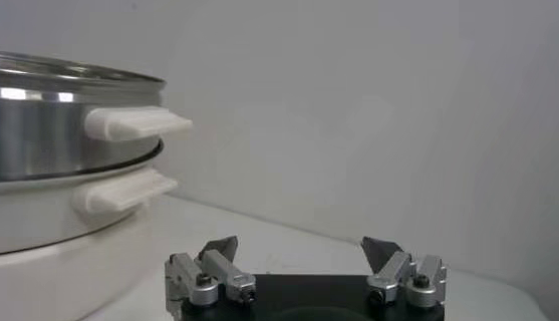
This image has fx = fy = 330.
shallower of pixel (100, 208) and pixel (538, 29)	pixel (100, 208)
distance from camera to the steamer at (30, 115) (centimeters)	22.6
farther one between pixel (485, 110) and pixel (110, 14)	pixel (110, 14)
measured distance pixel (485, 110) to pixel (100, 208) (centimeters)	49.2
distance between pixel (538, 29) and the steamer at (30, 115) (centimeters)	56.8
